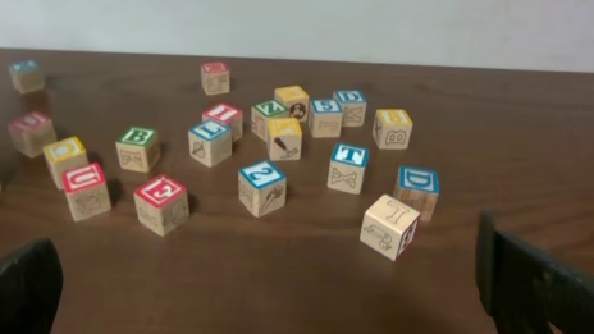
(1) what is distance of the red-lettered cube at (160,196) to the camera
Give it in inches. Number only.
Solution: 12.4
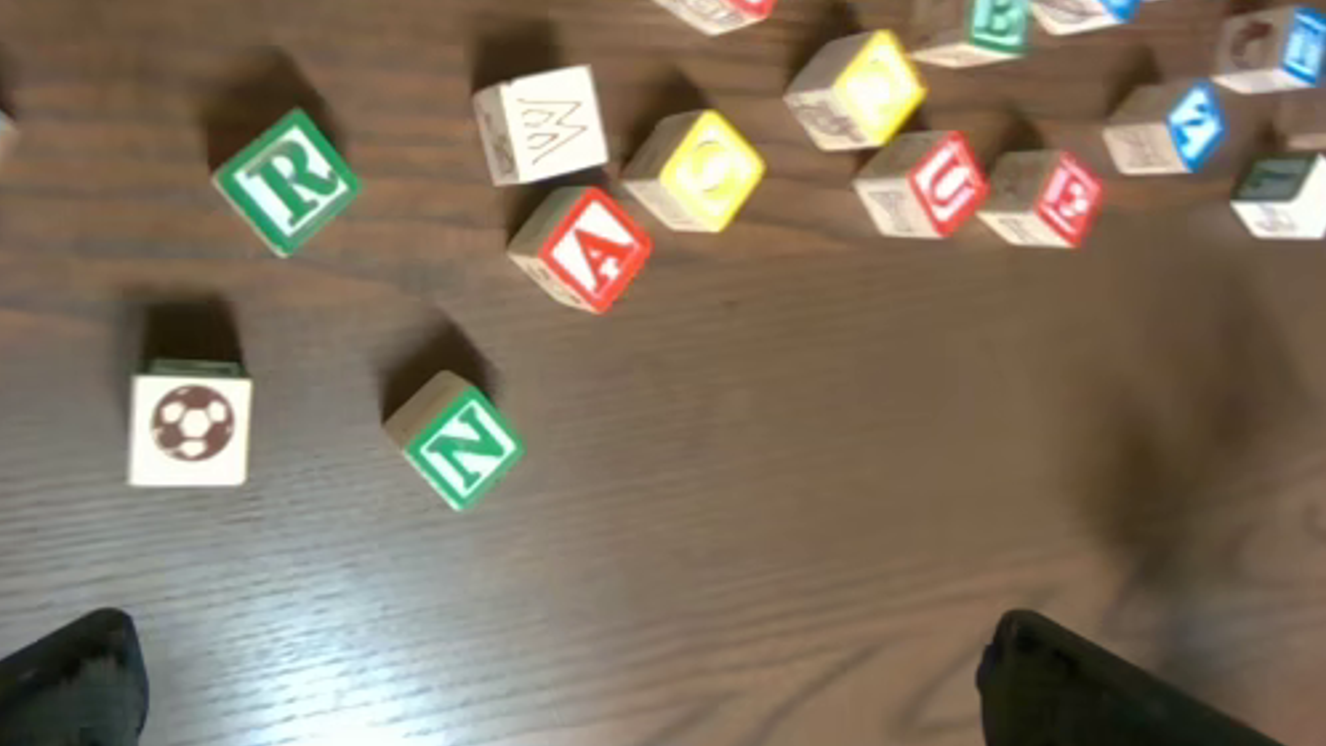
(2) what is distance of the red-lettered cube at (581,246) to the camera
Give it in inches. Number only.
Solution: 10.7
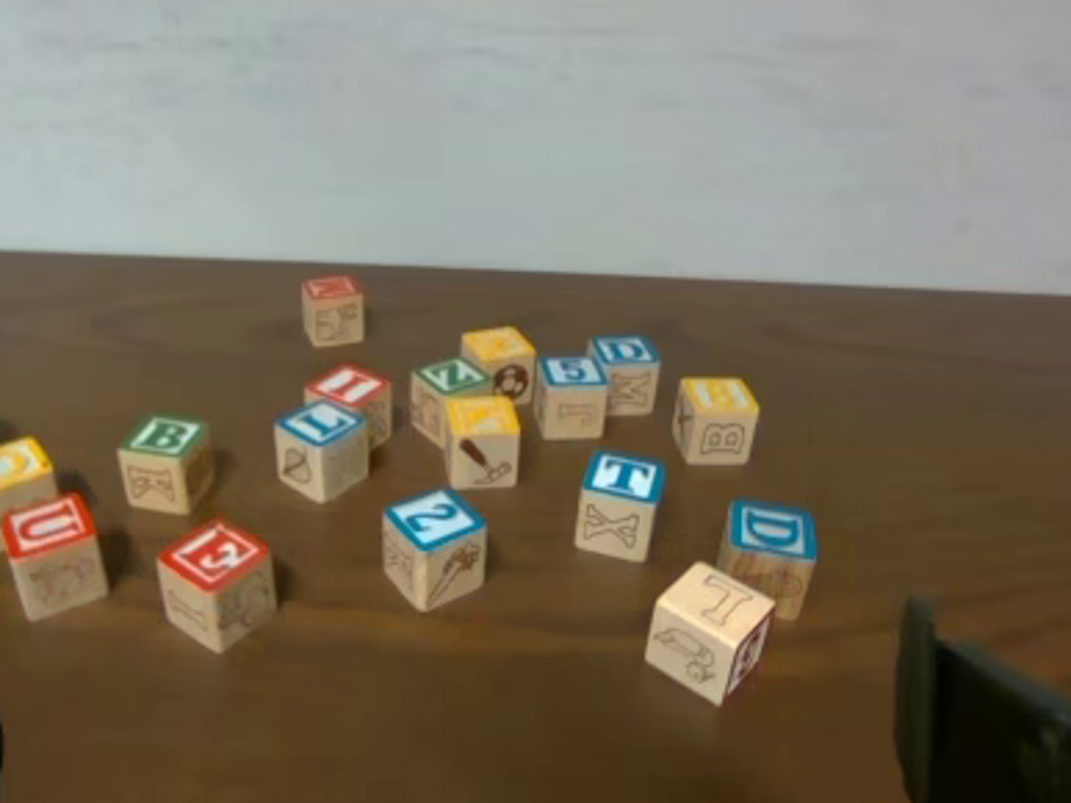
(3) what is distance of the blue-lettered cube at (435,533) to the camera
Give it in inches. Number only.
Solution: 13.0
